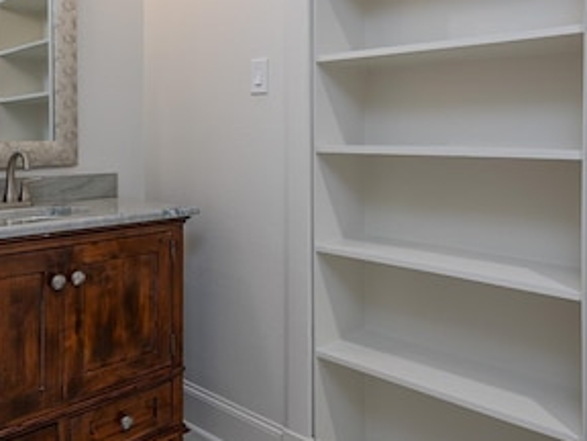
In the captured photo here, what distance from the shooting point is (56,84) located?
2.17m

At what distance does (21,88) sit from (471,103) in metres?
1.59

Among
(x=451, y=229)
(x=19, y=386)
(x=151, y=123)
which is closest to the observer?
(x=19, y=386)

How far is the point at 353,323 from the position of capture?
7.15 feet

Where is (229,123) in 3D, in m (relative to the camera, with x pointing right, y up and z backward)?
(-0.25, 0.38, -2.21)

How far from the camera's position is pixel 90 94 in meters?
2.32

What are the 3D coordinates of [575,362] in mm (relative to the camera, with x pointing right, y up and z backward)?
(751, -367, -1786)

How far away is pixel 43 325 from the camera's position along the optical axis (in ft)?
5.58

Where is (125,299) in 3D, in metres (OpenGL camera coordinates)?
(-0.56, -0.25, -1.92)

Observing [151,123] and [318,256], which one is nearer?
[318,256]

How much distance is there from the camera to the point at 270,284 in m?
2.16

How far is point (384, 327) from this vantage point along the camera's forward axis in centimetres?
218

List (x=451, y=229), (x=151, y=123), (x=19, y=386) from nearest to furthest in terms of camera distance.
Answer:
(x=19, y=386) < (x=451, y=229) < (x=151, y=123)

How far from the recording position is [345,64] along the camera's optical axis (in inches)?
77.3

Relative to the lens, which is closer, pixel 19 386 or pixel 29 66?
pixel 19 386

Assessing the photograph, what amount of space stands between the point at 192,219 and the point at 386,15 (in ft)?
3.58

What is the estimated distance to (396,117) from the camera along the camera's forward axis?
2.04m

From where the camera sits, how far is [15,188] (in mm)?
2002

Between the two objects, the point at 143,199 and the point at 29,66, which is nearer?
the point at 29,66

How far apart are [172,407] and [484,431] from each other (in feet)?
3.32

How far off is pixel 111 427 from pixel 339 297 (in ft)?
2.83

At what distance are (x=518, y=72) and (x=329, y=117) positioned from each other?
579mm

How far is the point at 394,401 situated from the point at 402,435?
11 centimetres
